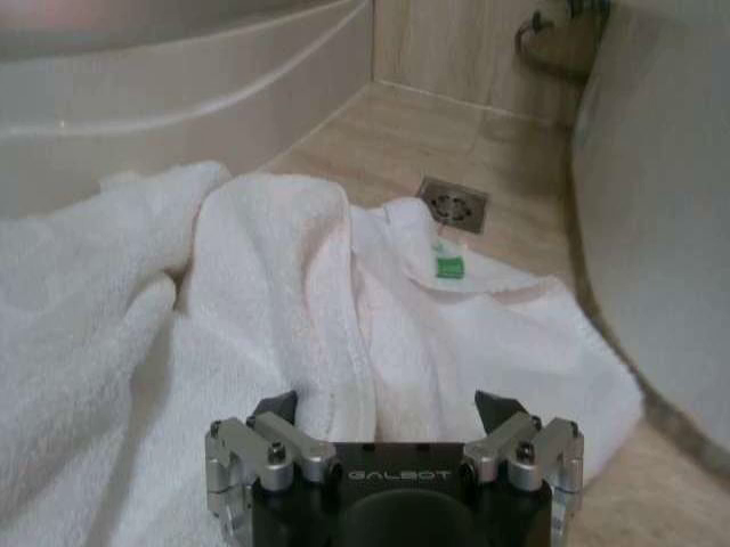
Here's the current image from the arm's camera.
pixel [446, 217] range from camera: 53.7 centimeters
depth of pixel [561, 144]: 72.5 centimeters
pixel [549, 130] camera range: 76.8 centimeters
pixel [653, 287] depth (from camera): 32.1 centimeters
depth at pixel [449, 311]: 37.2 centimeters
